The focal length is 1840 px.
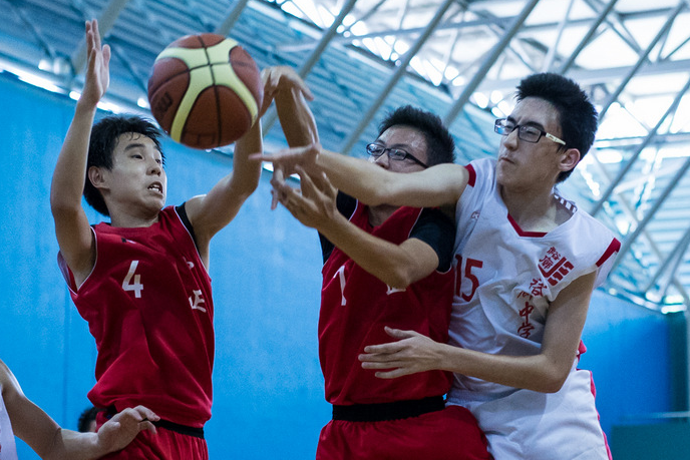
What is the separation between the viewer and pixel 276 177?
16.4ft

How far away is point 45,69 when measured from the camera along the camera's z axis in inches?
480

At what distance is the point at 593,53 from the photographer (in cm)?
2984

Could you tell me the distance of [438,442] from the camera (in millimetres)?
5974

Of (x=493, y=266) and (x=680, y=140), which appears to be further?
(x=680, y=140)

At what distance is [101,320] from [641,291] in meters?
23.4

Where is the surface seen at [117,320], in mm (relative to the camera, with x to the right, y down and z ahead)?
(-799, 318, 6479)

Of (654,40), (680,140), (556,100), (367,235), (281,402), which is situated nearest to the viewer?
(367,235)

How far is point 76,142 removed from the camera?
6005 millimetres

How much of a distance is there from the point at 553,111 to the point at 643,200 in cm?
2394

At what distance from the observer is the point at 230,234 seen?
1497 centimetres

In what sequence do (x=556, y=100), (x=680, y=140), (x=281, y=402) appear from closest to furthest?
(x=556, y=100) → (x=281, y=402) → (x=680, y=140)

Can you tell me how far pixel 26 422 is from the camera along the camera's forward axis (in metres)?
6.20

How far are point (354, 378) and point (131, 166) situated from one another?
51.1 inches

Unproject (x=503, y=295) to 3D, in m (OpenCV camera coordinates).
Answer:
(0.53, 0.22, 6.19)

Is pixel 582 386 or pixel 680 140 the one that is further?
pixel 680 140

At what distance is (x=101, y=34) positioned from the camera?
13053 mm

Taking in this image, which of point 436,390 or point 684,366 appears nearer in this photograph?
point 436,390

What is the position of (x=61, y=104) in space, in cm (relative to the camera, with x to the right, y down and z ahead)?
(-189, -84, 1232)

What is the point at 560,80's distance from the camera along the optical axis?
645 centimetres

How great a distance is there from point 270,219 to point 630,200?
15.0m

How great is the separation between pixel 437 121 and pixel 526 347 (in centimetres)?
96

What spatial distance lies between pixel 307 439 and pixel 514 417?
10.2 meters
